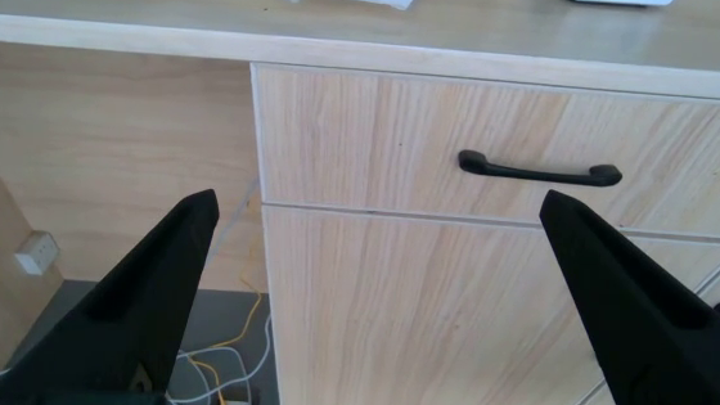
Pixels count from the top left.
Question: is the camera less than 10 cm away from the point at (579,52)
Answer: No

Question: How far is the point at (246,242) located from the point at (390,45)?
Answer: Around 91.2 cm

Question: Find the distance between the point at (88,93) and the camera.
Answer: Around 84.7 cm

